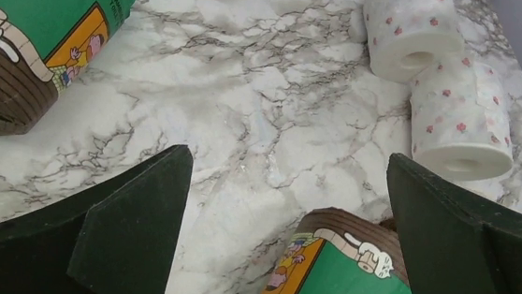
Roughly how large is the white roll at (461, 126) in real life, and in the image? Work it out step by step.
Real span ≈ 15.2 cm
Edges: (460, 55), (462, 180)
Span in the image = √((462 - 460)² + (180 - 55)²) = 125 px
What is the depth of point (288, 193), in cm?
35.8
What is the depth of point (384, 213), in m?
0.411
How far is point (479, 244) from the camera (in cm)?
8.1
